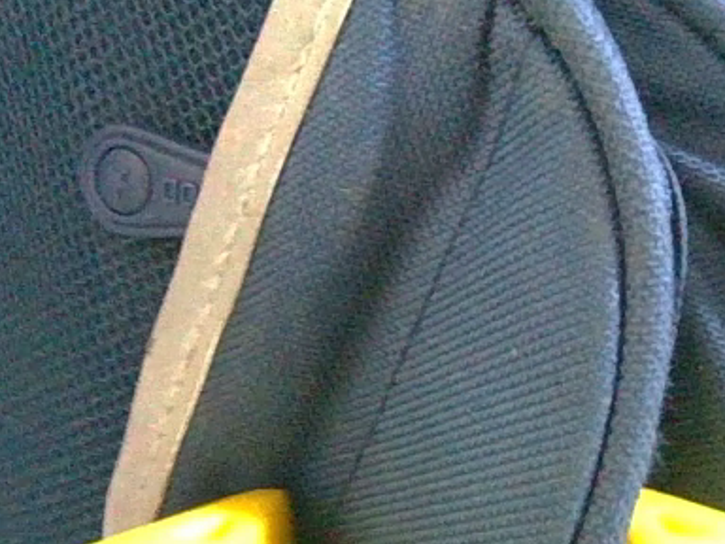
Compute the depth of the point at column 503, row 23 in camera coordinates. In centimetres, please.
7.9 centimeters
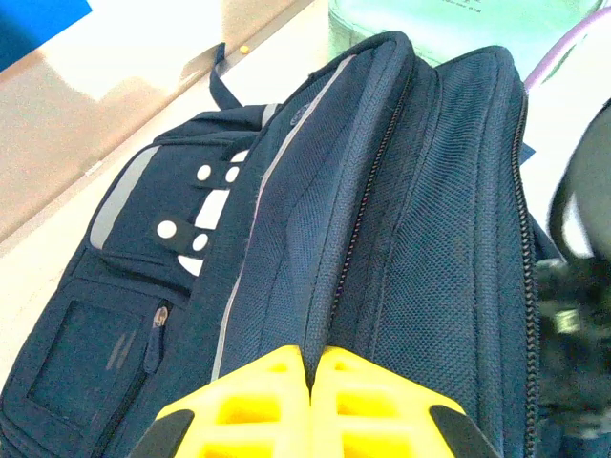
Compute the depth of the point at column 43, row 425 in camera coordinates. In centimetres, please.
27.2 centimeters
